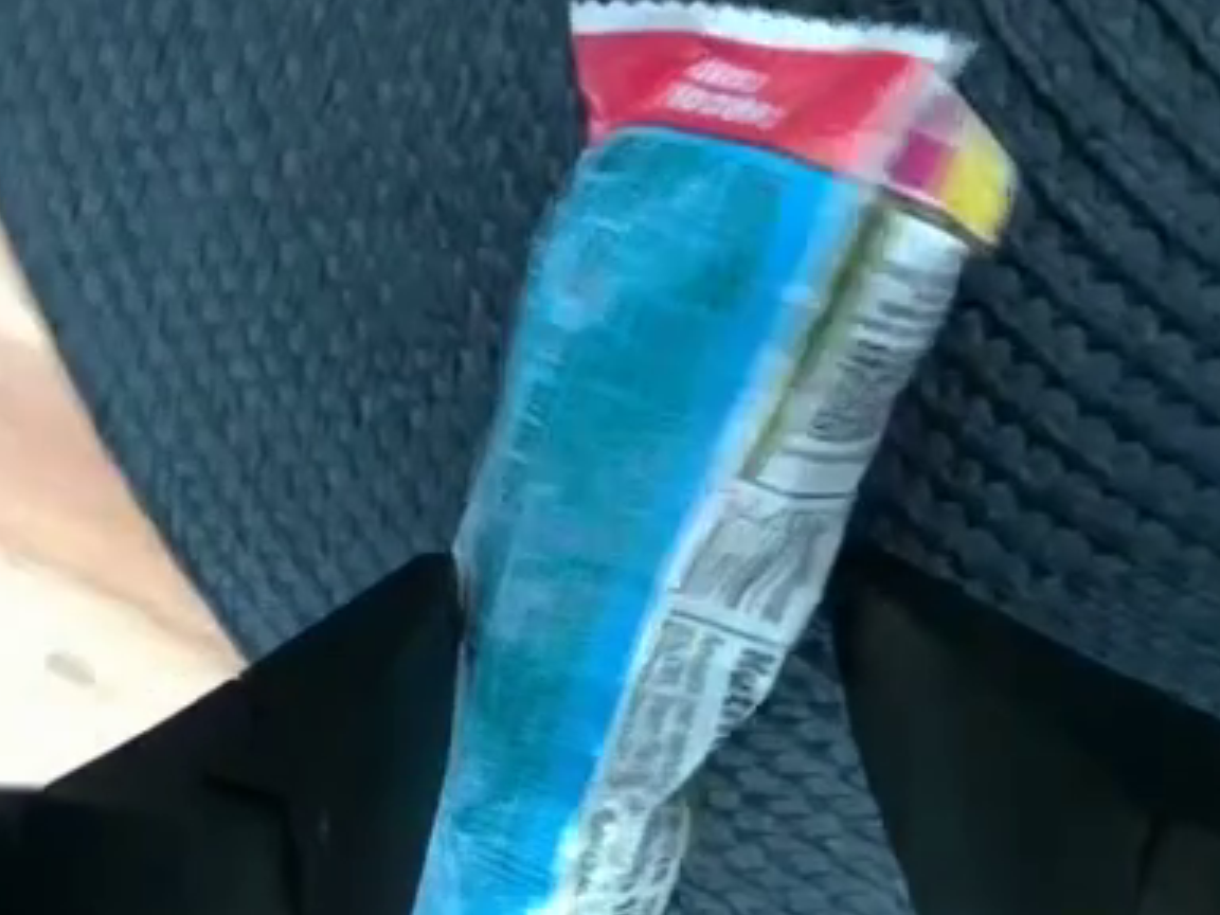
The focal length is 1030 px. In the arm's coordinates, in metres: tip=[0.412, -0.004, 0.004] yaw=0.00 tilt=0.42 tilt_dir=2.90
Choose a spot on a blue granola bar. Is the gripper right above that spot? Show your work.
Blue granola bar: at (697, 446)
Spot straight below the gripper: (656, 602)
Offset right in the picture ≈ 0.007 m
Offset up in the picture ≈ 0.021 m
Picture right, in the arm's axes = (cos(yaw), sin(yaw)) = (cos(0.00), sin(0.00)) = (1.000, 0.000)
Picture up, in the arm's axes = (-sin(yaw), cos(yaw)) = (0.000, 1.000)
Move = offset right × picture right + offset up × picture up = 0.007 × (1.000, 0.000) + 0.021 × (0.000, 1.000) = (0.007, 0.021) m
Target = tip + move = (0.412, -0.004) + (0.007, 0.021) = (0.419, 0.017) m
Length of the move = √(0.007² + 0.021²) = 0.022 m
Lined up (within 0.02 m)? 0.022 ≥ 0.02, so no
